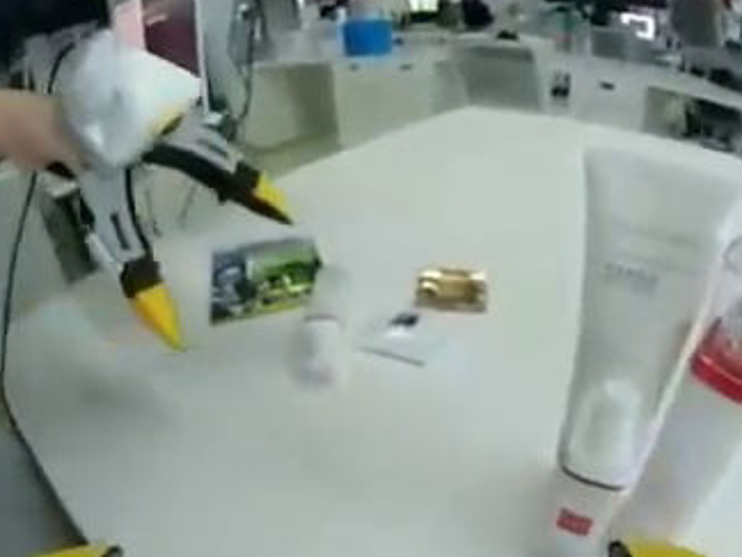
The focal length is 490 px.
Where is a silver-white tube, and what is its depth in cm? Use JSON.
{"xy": [319, 342], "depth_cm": 36.1}
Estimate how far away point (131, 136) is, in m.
0.238
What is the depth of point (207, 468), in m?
0.297
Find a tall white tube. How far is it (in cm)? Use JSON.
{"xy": [630, 324], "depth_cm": 17.5}
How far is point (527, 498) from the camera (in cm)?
25.5
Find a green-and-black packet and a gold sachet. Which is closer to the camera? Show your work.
Green-and-black packet: pixel (264, 273), depth ~ 49.3 cm
Gold sachet: pixel (452, 287), depth ~ 43.8 cm
Comparison: 43.8 < 49.3
Answer: gold sachet
